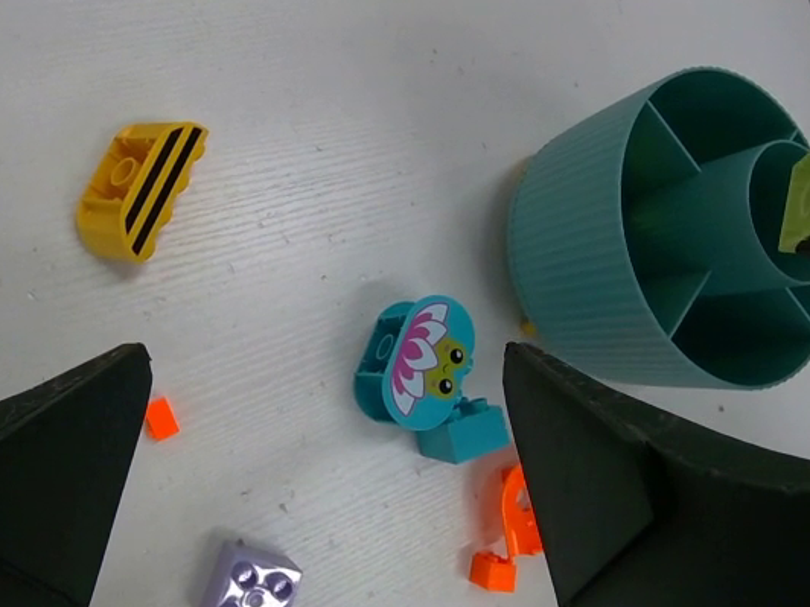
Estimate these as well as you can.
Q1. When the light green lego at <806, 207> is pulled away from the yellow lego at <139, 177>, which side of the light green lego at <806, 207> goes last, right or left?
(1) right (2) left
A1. 2

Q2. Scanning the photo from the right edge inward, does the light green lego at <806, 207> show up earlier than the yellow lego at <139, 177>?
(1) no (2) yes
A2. 2

